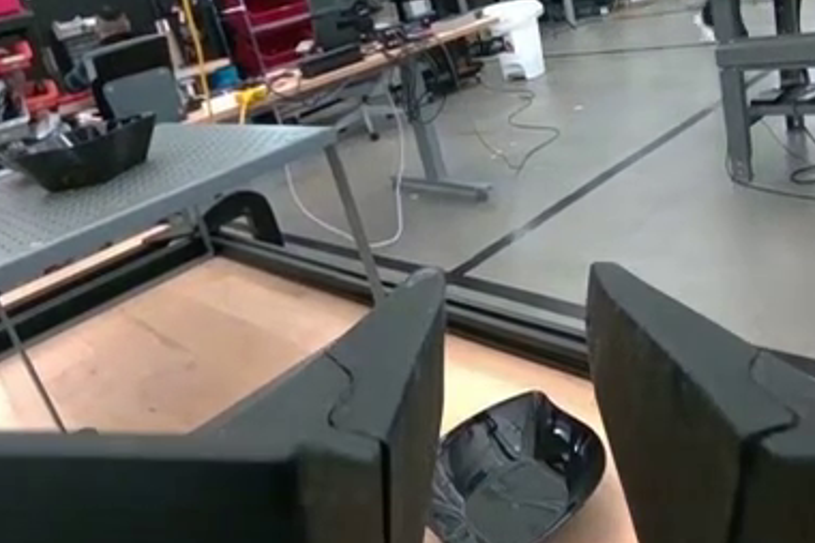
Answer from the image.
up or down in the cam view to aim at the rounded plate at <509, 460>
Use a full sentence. To be aimed dead at the rounded plate at <509, 460>, I should move in my camera view down.
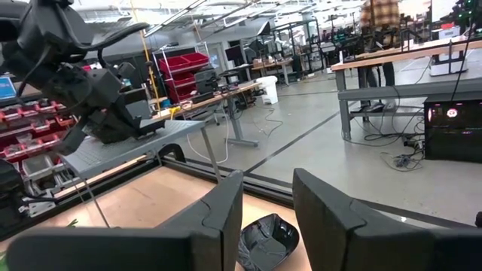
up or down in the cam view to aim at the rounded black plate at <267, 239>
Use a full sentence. To be aimed dead at the rounded black plate at <267, 239>, I should move in my camera view down.
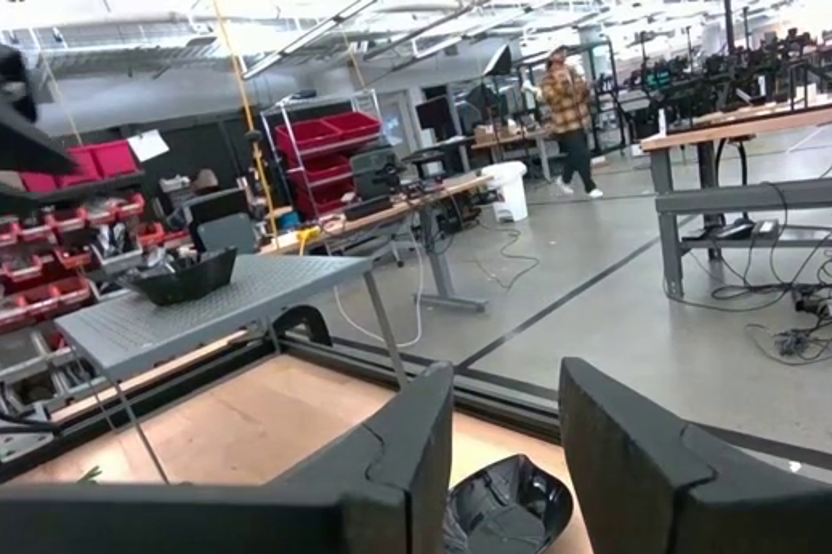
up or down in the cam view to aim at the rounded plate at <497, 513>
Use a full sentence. To be aimed dead at the rounded plate at <497, 513>, I should move in my camera view down.
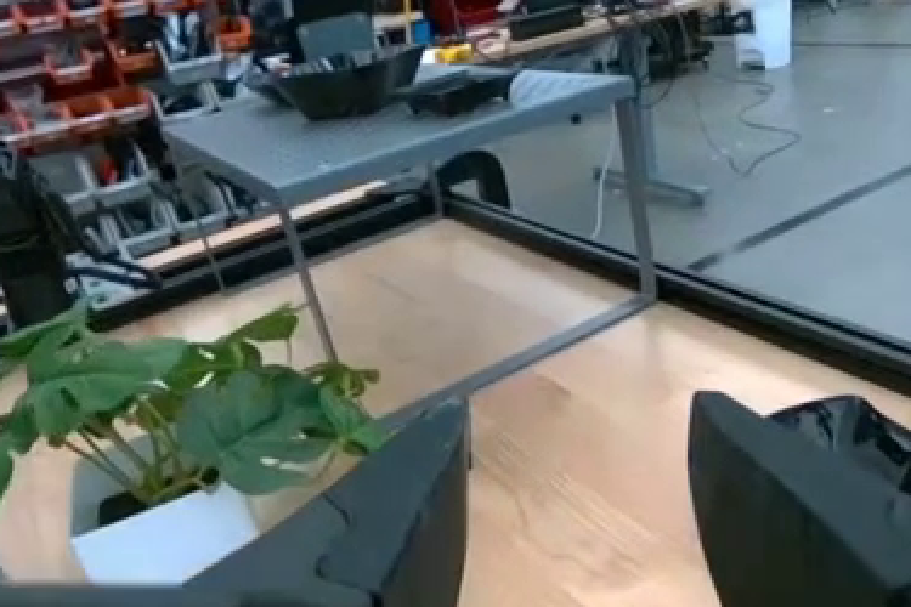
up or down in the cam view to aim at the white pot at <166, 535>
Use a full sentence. To be aimed dead at the white pot at <166, 535>, I should move in my camera view down.
